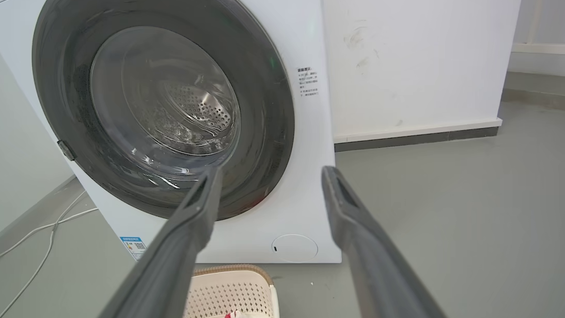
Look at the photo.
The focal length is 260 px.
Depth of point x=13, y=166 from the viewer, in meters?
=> 0.986
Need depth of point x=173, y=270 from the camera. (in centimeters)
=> 6.9
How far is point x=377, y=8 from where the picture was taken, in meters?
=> 0.859
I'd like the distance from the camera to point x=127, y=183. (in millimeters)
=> 546
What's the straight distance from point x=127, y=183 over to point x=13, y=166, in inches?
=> 36.3
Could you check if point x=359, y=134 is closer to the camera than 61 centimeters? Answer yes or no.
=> No.
